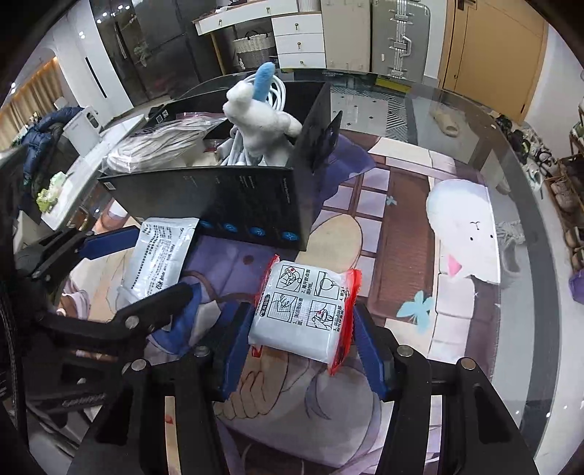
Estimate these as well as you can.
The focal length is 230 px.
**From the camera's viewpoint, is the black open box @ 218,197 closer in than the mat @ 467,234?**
yep

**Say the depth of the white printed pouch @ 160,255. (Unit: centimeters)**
The depth is 14 centimeters.

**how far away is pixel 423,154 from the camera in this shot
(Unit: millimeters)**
It's 191 millimeters away.

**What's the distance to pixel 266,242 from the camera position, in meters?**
Estimated at 0.15 meters.

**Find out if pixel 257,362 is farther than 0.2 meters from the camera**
nope

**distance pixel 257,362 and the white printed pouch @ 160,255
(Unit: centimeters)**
I'd say 10 centimeters.

